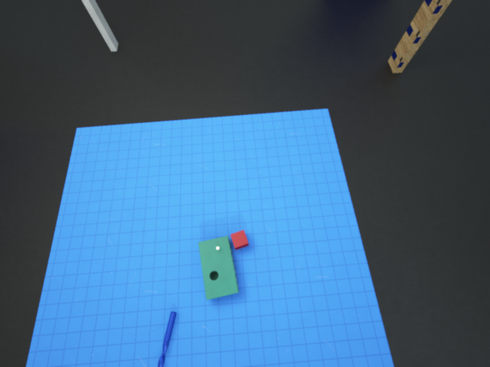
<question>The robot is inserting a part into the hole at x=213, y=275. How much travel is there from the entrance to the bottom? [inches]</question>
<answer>0.7</answer>
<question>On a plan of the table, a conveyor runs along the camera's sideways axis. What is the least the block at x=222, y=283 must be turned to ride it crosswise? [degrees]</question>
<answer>10</answer>
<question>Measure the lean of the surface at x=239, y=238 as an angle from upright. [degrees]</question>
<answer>90</answer>
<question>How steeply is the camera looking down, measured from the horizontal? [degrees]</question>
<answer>67</answer>
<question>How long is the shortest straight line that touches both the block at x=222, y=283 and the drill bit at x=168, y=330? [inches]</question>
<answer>1.9</answer>
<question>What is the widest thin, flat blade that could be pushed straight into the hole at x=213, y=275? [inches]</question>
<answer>0.5</answer>
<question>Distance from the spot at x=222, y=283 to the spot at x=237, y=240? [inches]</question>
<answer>2.5</answer>
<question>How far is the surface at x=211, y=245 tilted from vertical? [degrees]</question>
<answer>90</answer>
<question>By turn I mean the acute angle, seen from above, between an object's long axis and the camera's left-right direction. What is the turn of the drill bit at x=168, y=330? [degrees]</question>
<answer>80</answer>
